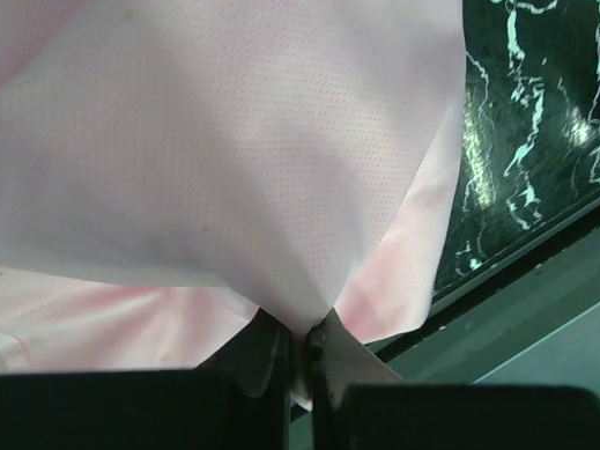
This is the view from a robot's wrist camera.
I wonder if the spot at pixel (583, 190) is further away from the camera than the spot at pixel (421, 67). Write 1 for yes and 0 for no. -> 1
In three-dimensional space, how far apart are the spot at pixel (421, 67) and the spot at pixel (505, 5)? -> 3.5 inches
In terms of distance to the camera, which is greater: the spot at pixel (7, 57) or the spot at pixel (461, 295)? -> the spot at pixel (461, 295)
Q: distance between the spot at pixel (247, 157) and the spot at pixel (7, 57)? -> 2.5 inches
